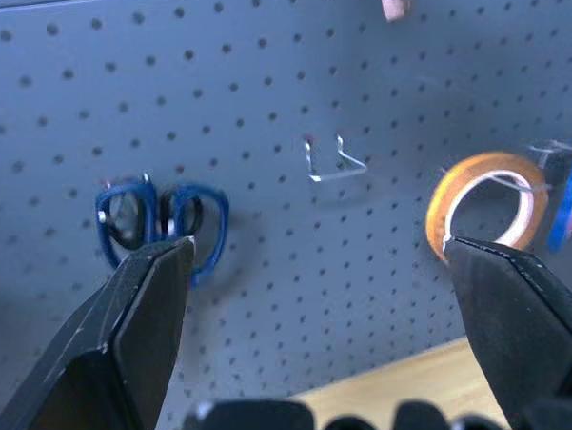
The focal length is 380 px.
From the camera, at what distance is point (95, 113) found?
0.763ft

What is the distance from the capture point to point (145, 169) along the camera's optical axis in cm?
25.3

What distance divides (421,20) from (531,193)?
0.170 m

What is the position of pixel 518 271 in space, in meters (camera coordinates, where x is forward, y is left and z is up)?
(0.077, -0.048, -0.012)

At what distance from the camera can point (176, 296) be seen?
0.299 feet

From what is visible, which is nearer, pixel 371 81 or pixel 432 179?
pixel 371 81

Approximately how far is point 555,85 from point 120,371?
0.385m

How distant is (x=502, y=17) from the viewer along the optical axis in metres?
0.276

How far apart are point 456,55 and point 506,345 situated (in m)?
0.261

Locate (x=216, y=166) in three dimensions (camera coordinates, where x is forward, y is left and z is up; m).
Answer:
(0.264, 0.049, 0.034)

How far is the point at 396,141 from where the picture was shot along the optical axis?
29.4 centimetres

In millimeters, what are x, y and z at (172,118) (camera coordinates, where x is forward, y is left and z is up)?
(244, 74, 63)

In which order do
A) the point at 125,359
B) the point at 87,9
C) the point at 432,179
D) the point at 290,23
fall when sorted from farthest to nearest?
the point at 432,179 > the point at 290,23 > the point at 87,9 > the point at 125,359

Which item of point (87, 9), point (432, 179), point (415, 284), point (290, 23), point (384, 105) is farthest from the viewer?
point (415, 284)

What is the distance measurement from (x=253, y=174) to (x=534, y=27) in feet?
0.810

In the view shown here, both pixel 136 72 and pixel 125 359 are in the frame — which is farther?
pixel 136 72

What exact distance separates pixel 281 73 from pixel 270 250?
0.135 meters

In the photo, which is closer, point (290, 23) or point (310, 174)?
point (290, 23)

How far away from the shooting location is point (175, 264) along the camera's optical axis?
93 millimetres

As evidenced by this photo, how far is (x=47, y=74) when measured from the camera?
218 millimetres

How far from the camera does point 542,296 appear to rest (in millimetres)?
70

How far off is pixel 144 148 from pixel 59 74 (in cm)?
6.2

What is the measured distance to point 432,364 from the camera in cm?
40.8
